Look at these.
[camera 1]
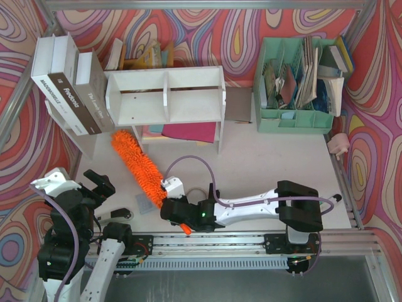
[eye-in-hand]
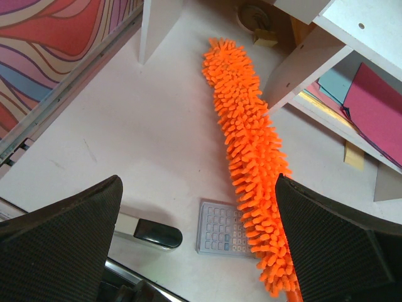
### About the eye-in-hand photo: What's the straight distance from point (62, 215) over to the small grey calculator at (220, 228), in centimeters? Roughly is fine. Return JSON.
{"answer_cm": 34}

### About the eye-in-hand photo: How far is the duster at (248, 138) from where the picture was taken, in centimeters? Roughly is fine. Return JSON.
{"answer_cm": 38}

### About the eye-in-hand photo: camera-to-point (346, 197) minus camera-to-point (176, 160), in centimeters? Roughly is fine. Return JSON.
{"answer_cm": 8}

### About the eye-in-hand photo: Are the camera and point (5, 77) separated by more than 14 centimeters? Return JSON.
{"answer": true}

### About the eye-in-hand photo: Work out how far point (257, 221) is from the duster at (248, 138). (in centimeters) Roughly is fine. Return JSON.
{"answer_cm": 12}

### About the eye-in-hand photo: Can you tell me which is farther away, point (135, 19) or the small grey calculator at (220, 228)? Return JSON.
{"answer": "point (135, 19)"}

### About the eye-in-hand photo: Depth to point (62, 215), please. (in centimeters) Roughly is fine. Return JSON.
{"answer_cm": 9}

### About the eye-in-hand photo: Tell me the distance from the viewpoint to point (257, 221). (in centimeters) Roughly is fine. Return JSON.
{"answer_cm": 32}

